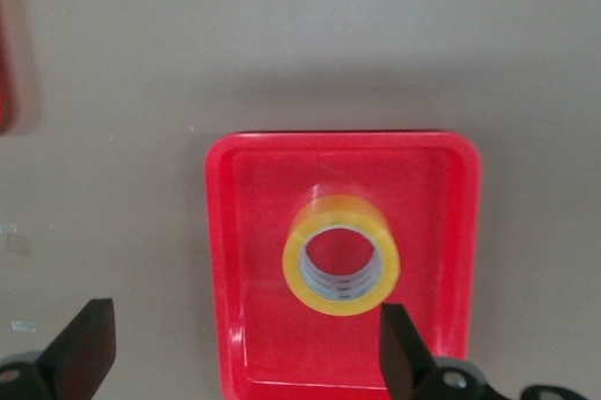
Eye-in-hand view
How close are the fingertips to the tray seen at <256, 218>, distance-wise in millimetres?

326

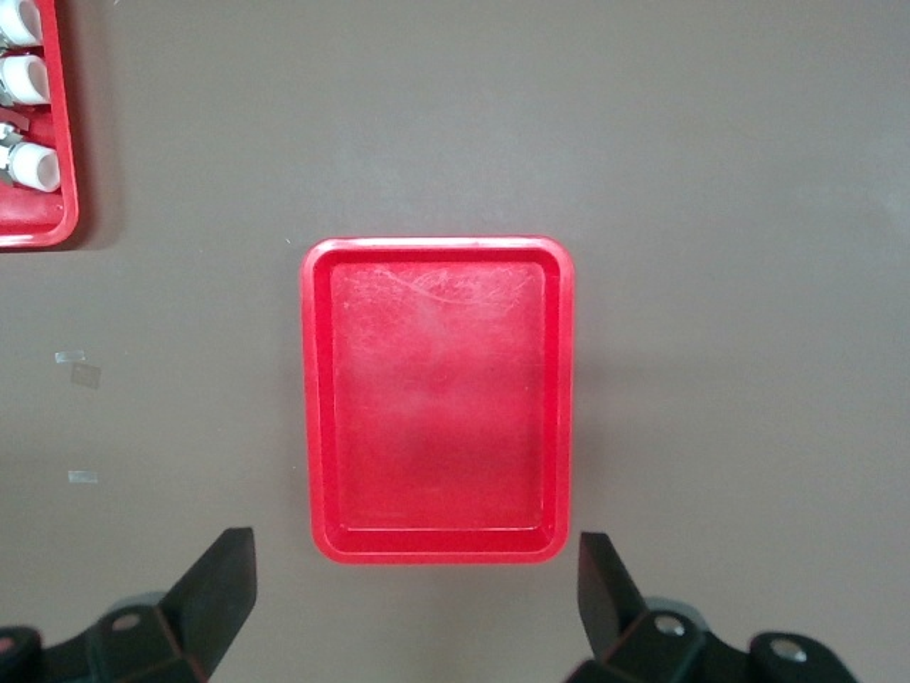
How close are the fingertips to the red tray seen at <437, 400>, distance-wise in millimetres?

414

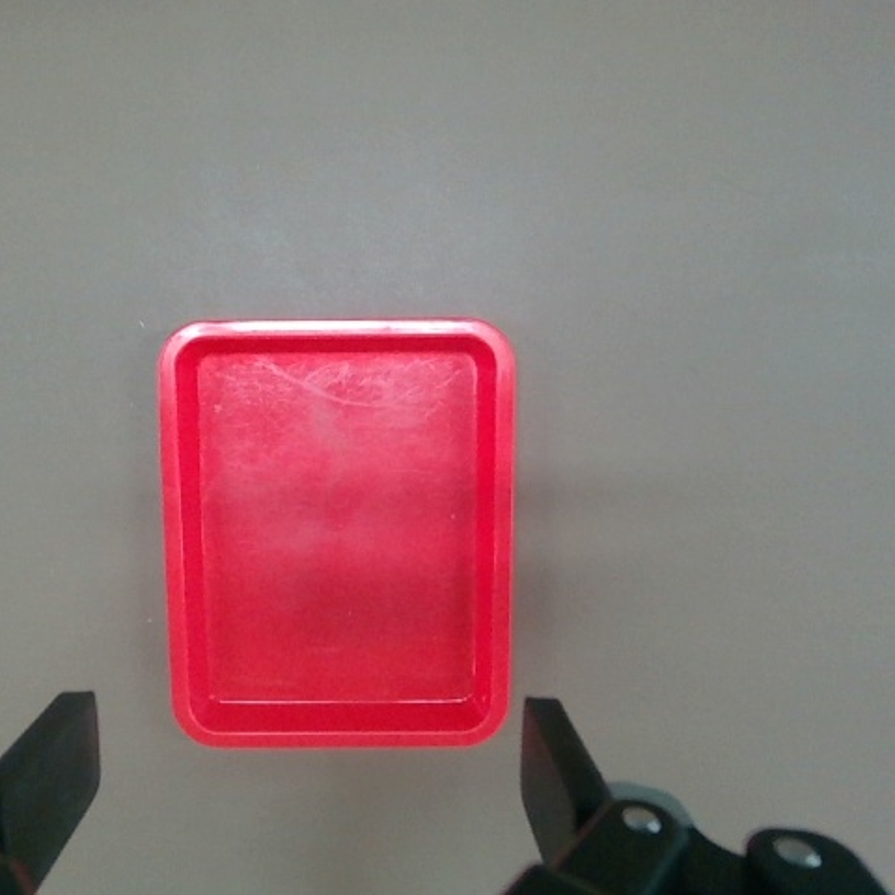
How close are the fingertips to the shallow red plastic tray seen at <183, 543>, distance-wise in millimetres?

411

